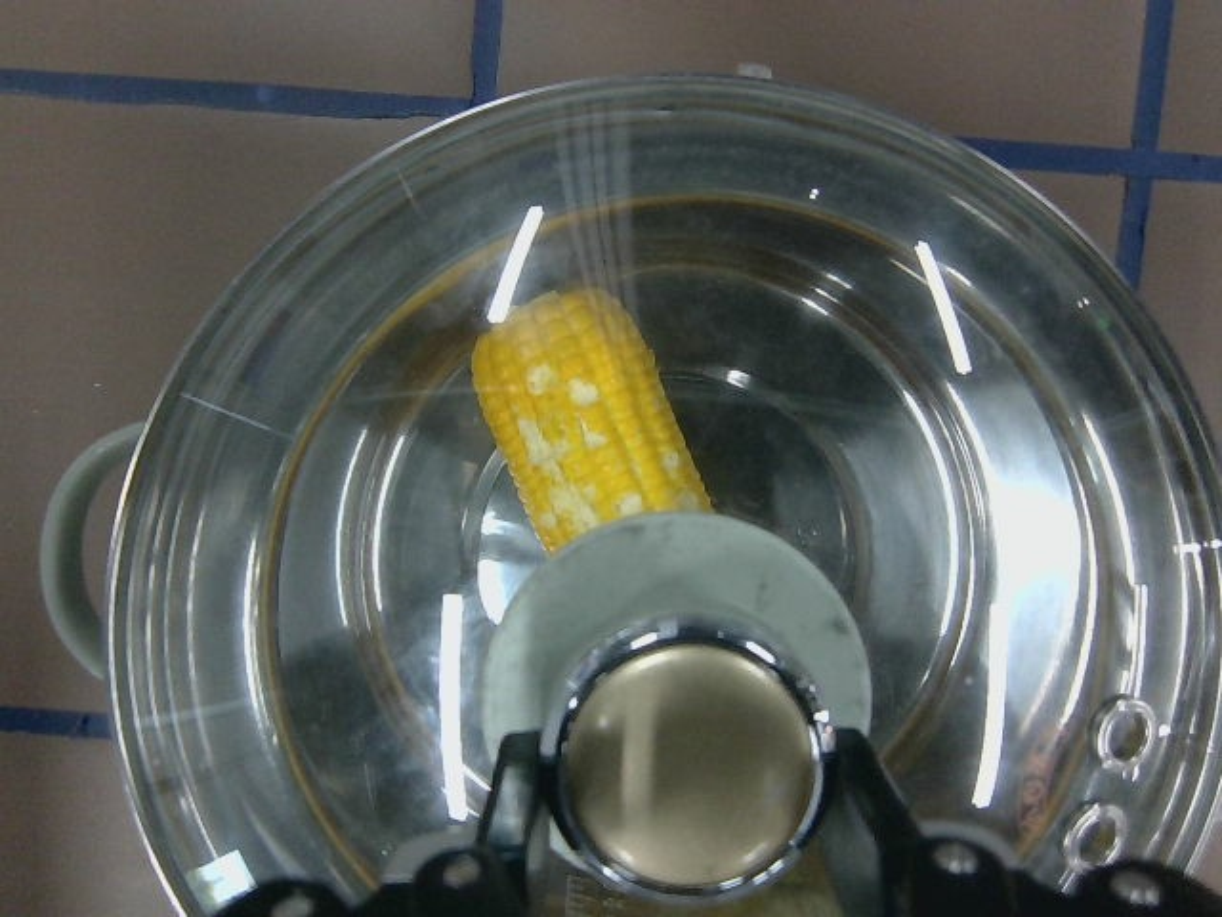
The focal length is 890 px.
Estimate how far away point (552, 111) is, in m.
0.185
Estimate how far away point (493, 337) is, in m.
0.231
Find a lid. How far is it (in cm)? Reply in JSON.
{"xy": [991, 497], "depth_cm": 24.1}
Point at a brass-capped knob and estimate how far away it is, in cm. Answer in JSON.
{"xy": [686, 755], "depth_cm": 13.4}
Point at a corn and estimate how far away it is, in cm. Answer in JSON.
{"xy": [573, 411], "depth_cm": 23.0}
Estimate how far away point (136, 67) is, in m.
0.316
